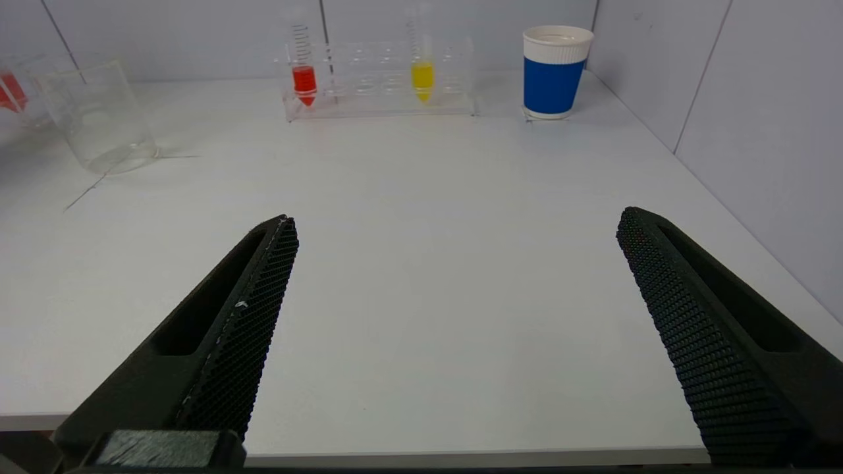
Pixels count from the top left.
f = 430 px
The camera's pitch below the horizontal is 38 degrees.
